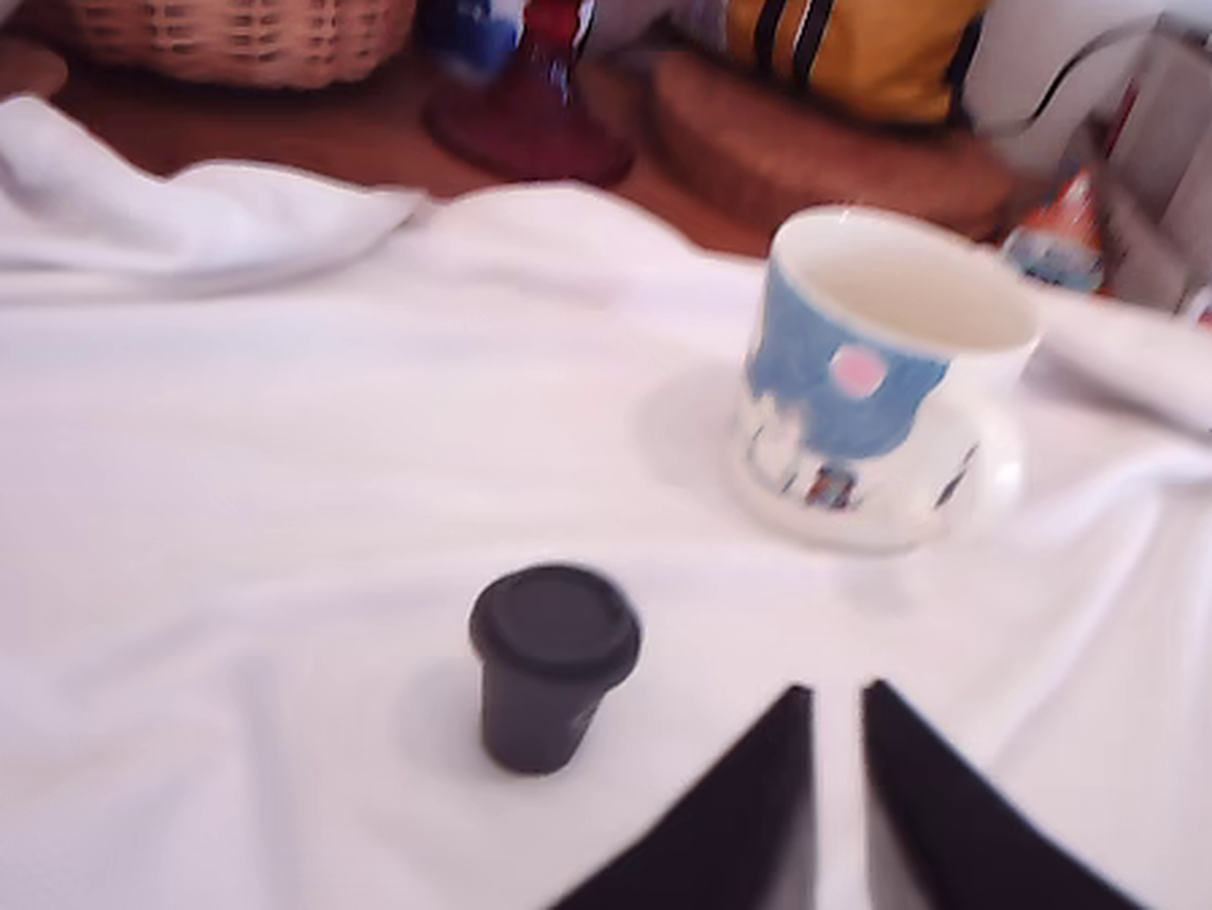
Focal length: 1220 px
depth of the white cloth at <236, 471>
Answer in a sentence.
The white cloth at <236, 471> is at a depth of 33.1 centimetres.

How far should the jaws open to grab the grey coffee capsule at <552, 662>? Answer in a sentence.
The span of the grey coffee capsule at <552, 662> from edge to edge is 3.3 centimetres.

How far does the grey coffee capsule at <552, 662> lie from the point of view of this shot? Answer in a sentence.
The picture puts the grey coffee capsule at <552, 662> at a depth of 26.0 centimetres.

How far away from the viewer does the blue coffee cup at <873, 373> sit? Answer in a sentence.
The blue coffee cup at <873, 373> is at a depth of 32.9 centimetres.

